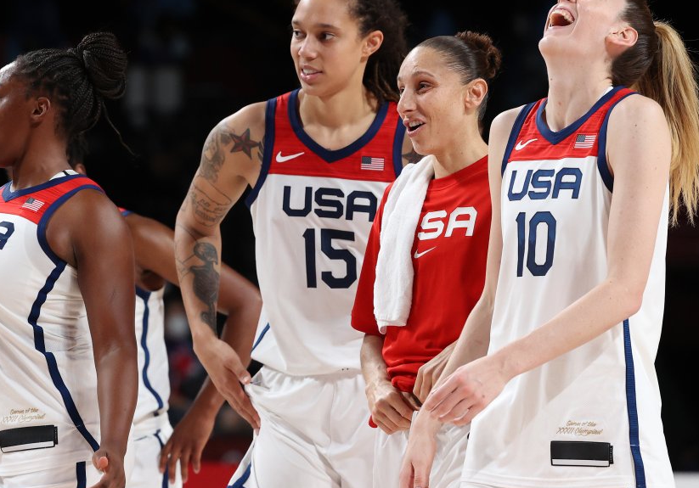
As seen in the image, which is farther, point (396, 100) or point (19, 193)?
point (396, 100)

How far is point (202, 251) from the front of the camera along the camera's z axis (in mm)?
8709

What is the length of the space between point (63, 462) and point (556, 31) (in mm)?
1956

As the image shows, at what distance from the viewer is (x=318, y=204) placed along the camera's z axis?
26.7 feet

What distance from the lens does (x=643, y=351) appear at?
5.79 meters

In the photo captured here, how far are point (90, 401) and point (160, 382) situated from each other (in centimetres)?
212

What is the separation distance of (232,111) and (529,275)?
1711 centimetres

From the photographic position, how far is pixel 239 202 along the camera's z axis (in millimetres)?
22728

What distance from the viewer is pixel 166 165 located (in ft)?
73.1

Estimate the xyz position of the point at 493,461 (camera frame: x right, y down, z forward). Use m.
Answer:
(0.35, 0.53, 5.86)

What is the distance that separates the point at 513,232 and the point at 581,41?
1.72 feet

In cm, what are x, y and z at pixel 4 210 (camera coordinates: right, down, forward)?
(-104, -10, 723)

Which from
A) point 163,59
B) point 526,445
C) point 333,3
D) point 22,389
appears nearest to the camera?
point 526,445

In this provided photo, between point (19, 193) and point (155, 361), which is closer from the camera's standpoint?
point (19, 193)

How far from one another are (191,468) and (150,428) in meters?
0.71

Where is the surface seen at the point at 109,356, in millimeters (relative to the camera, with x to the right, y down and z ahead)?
(-699, 330, 6974)

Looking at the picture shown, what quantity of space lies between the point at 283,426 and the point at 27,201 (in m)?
1.39

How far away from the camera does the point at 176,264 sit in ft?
28.8

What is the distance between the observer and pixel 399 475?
6.81 m

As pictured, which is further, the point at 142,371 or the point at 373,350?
the point at 142,371

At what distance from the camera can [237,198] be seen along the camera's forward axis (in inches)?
344

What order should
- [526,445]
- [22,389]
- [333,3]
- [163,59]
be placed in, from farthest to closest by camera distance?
[163,59], [333,3], [22,389], [526,445]

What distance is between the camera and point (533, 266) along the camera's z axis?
5860mm
